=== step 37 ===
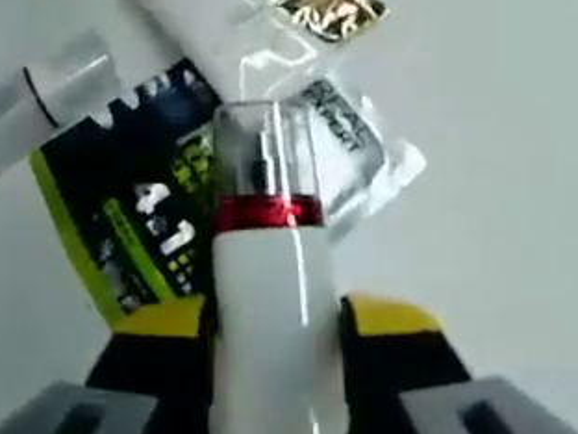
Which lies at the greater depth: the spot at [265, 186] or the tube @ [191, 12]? The tube @ [191, 12]
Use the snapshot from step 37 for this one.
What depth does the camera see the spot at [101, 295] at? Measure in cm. 15 cm
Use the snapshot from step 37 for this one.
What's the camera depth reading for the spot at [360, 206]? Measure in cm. 17 cm
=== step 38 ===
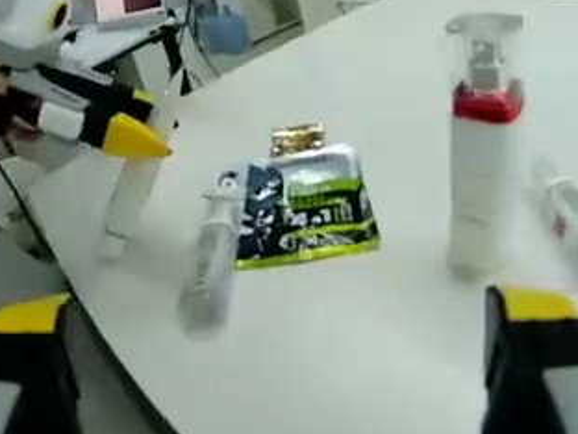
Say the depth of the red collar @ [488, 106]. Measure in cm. 17 cm
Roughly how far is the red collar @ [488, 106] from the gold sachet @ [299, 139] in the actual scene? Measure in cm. 29 cm
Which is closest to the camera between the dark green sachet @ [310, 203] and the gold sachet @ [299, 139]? The dark green sachet
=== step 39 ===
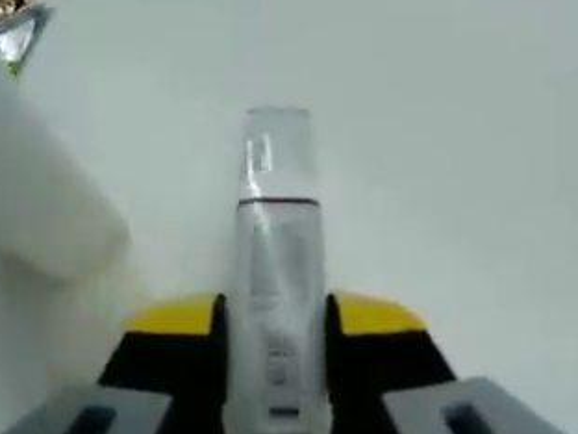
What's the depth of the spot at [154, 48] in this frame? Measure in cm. 19 cm
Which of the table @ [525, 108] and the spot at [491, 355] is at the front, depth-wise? The spot at [491, 355]
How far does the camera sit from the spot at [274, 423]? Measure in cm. 9 cm
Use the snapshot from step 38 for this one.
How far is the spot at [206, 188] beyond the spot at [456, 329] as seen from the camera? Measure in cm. 19 cm
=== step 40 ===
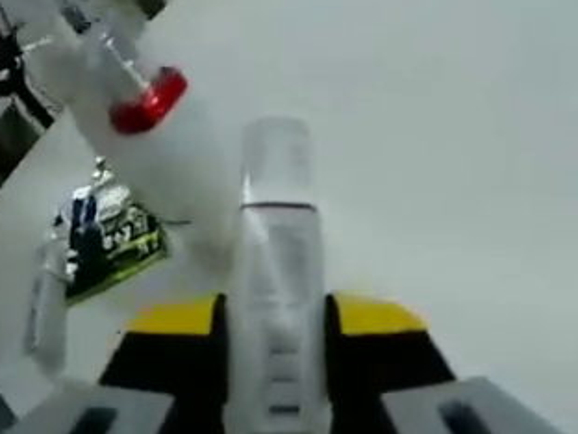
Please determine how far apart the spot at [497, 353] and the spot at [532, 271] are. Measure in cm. 4 cm
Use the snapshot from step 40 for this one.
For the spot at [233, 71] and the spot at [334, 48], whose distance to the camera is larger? The spot at [233, 71]
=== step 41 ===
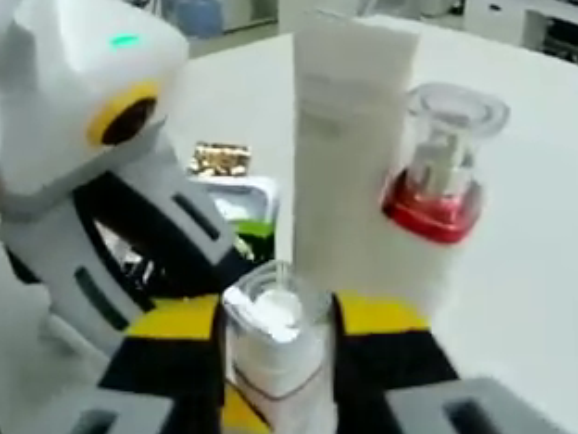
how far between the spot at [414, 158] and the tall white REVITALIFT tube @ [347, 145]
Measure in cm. 3 cm
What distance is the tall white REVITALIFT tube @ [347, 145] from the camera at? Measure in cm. 16 cm
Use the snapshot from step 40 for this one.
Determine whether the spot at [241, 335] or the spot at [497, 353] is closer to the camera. The spot at [241, 335]
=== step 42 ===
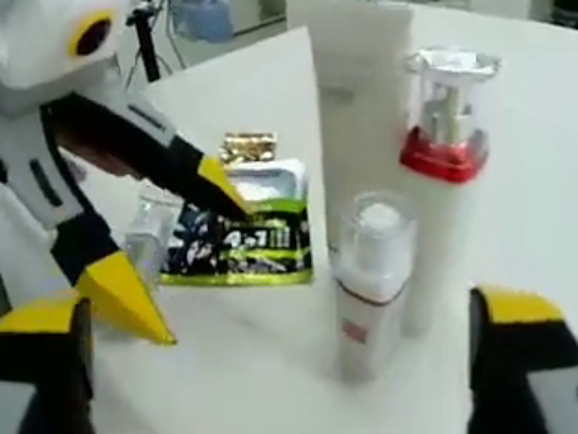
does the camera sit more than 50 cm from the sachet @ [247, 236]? No
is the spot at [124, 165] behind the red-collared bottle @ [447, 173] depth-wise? Yes
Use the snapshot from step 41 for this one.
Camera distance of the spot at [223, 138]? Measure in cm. 44 cm
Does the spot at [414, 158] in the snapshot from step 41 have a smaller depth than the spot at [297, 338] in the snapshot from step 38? Yes
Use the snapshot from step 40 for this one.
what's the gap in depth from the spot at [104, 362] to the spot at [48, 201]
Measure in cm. 19 cm
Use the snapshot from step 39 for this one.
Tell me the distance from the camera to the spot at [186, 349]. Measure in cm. 8 cm
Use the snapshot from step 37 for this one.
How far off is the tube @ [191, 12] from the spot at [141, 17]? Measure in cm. 5 cm
